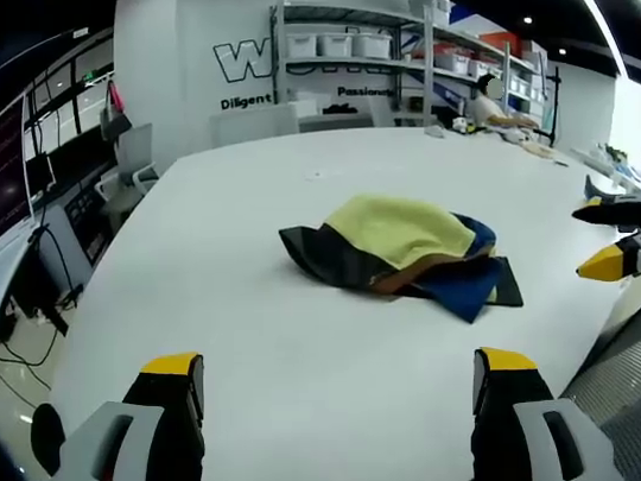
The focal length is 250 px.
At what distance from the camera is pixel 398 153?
71.9 cm

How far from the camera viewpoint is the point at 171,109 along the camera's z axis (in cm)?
196.5

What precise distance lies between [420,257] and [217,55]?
2.784m

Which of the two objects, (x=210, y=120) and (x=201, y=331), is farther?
(x=210, y=120)

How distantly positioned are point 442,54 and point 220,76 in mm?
2703

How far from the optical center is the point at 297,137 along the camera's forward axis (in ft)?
3.324

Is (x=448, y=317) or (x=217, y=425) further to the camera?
(x=448, y=317)

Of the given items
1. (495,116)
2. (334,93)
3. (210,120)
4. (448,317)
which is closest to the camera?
(448,317)

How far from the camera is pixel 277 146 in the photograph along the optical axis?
873 mm

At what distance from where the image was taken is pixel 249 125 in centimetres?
112.7

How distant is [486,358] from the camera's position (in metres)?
0.082

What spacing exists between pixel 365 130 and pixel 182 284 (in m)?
1.069

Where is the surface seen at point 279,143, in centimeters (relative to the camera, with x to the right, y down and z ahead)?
(-16.3, -38.0, 92.8)

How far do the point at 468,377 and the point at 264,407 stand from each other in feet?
0.562

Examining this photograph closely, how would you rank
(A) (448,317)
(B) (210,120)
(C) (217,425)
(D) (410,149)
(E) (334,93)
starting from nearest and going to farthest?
(C) (217,425)
(A) (448,317)
(D) (410,149)
(B) (210,120)
(E) (334,93)

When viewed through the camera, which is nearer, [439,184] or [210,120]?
[439,184]

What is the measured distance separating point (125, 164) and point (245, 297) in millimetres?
2193

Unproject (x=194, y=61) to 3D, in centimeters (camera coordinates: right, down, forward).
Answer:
(-131.1, -180.6, 182.8)

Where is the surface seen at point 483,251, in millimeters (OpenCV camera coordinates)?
(173, 11, 228)

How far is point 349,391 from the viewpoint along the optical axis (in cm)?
17.3

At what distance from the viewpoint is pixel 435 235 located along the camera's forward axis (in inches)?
10.94

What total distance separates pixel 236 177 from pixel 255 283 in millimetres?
413

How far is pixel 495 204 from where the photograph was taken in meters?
0.418
